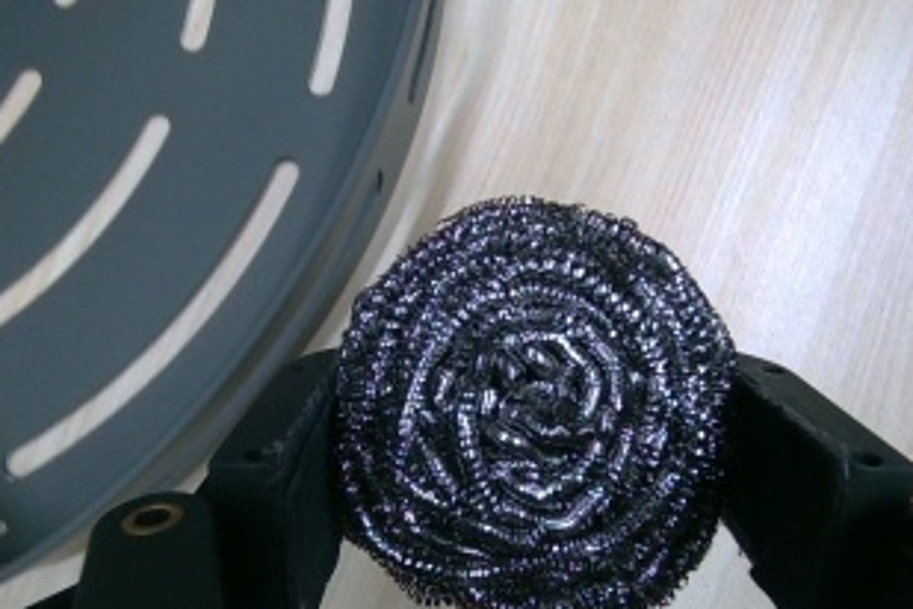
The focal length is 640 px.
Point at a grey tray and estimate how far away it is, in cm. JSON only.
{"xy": [104, 249], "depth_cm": 18.4}
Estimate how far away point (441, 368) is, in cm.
8.6
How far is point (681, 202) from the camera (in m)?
0.187
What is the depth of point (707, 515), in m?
0.087
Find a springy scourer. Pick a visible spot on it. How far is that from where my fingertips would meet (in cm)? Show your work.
Where the fingertips would meet: at (527, 397), depth ≈ 11.4 cm
Springy scourer: at (536, 368), depth ≈ 8.5 cm
Ahead = object depth - fingertip depth = 8.5 - 11.4 = -2.9 cm
Right of the fingertips ≈ -0.1 cm
Down from the fingertips ≈ -0.6 cm
Straight-line distance = √(ahead² + right² + down²) = √((-2.9)² + (-0.1)² + (-0.6)²) = 3.0 cm
